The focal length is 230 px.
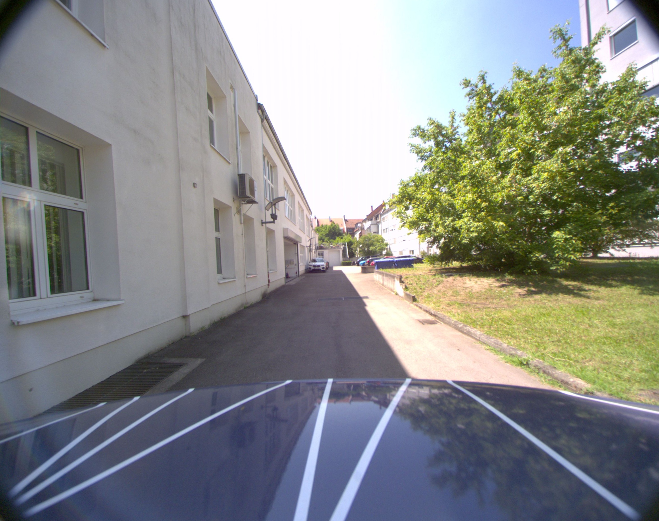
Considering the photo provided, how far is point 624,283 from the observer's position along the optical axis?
20.7 feet

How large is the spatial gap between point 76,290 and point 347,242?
59.2 m

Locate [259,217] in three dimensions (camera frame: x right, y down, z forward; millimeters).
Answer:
(-3113, -1972, 10064)

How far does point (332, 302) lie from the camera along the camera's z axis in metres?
9.37

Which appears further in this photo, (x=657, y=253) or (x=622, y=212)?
(x=657, y=253)

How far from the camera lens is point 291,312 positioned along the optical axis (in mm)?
7831

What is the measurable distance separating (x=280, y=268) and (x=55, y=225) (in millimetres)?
10807

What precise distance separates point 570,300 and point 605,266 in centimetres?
770

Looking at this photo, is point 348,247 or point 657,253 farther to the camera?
point 348,247

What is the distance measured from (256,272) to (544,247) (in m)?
10.2

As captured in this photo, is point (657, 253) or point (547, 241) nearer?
point (547, 241)

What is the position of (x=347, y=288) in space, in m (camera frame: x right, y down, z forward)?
(0.90, 1.42, 12.87)

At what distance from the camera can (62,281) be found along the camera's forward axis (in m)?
3.59

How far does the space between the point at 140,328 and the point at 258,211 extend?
6979 mm

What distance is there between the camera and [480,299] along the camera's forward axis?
673 centimetres

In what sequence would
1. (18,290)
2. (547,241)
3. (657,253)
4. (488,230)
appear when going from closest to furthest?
(18,290) → (488,230) → (547,241) → (657,253)

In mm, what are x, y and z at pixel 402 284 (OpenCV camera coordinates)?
(2851, 833, 9256)

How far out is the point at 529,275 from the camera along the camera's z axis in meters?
7.54

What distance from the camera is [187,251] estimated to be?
4.89 metres

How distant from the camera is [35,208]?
2.80 meters

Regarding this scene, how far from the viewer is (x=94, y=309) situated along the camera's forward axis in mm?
3323

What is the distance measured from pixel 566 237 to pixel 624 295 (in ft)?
6.42

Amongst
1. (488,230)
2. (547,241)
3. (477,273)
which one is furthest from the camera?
(477,273)
